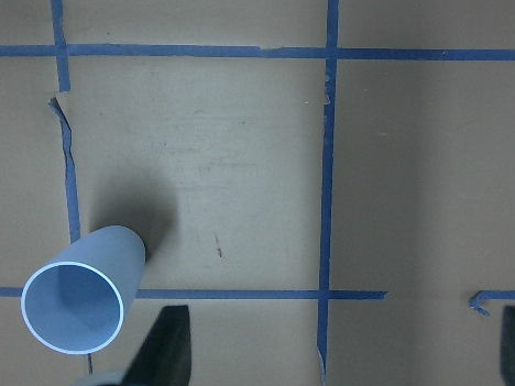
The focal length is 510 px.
1. Does the blue plastic cup located at column 75, row 302 measure wider than 32 millimetres across? Return JSON.
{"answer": true}
2. distance camera the blue plastic cup located at column 75, row 302
[millimeters] Return JSON.
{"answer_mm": 444}
